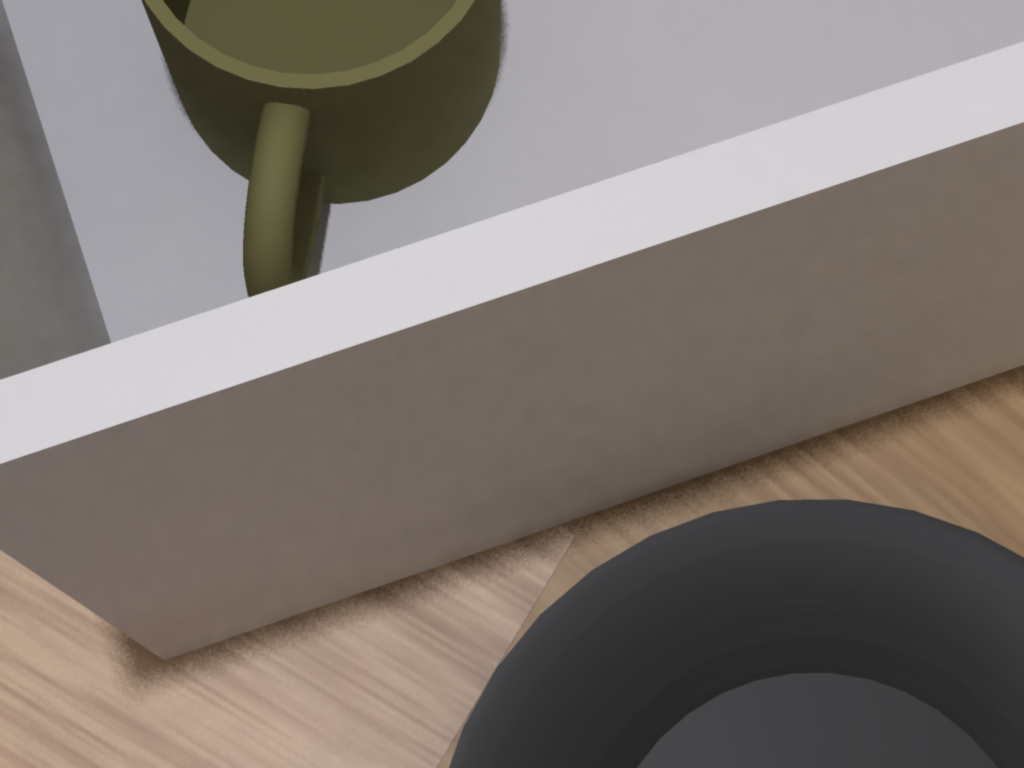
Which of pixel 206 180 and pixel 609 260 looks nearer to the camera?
pixel 609 260

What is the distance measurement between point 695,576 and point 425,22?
143mm

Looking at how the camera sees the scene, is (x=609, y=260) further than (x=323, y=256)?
No

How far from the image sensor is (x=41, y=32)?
52.0cm

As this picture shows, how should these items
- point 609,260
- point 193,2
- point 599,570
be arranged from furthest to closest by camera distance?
point 193,2 → point 599,570 → point 609,260

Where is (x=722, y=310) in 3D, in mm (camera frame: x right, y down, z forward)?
(32, -11, 337)

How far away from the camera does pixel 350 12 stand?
517 mm

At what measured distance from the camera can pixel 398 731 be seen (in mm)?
489

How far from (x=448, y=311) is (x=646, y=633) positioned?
0.214m

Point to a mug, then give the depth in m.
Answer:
(334, 113), 0.452 m

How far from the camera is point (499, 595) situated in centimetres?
49.5

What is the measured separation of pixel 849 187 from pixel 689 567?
0.672 ft

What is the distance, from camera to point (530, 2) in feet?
1.714

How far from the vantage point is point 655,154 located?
0.515 m

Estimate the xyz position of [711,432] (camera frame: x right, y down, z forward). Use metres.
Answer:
(0.040, 0.010, 0.447)

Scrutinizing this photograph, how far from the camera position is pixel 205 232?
0.510 meters

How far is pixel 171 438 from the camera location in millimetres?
296

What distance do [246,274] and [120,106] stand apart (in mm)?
85
